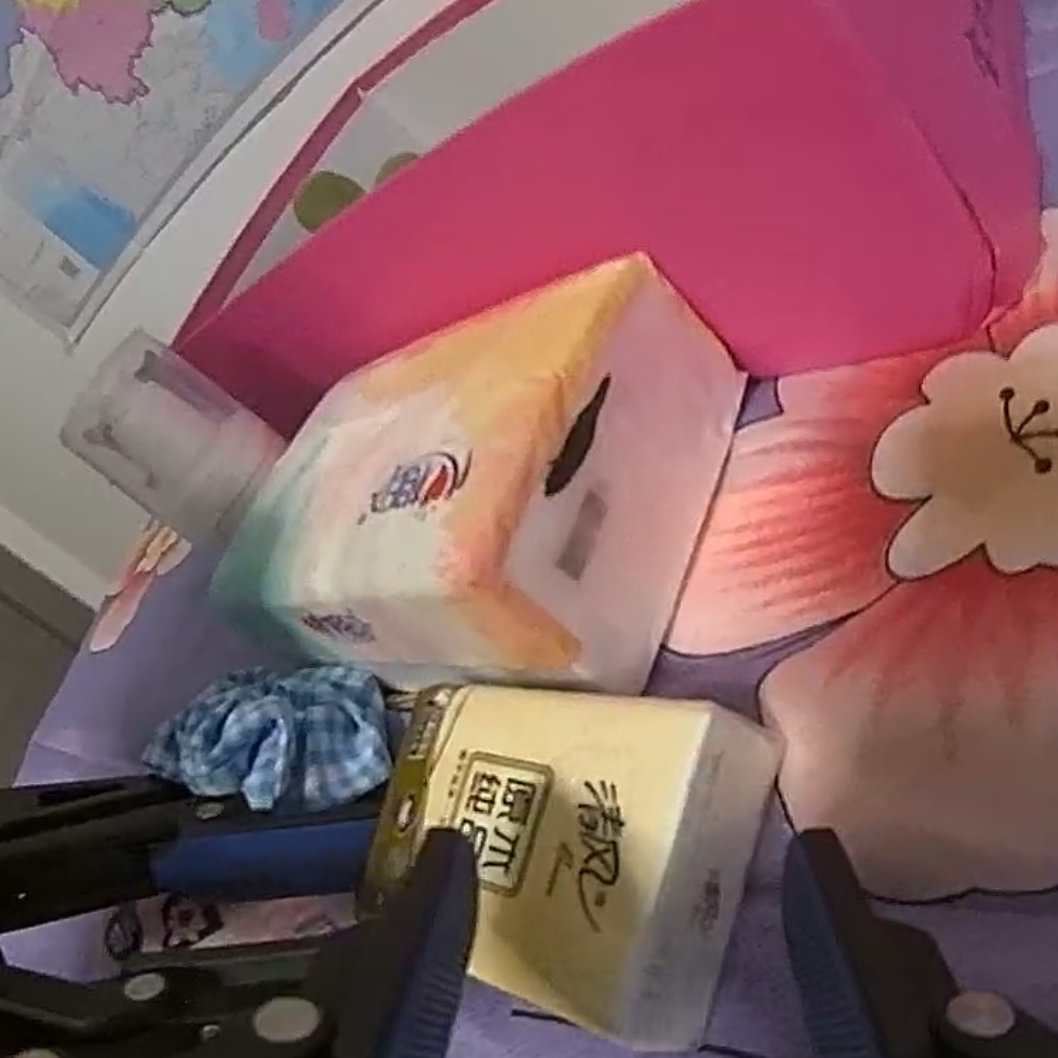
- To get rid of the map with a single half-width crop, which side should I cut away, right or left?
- Left.
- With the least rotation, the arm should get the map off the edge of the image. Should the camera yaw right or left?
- Right.
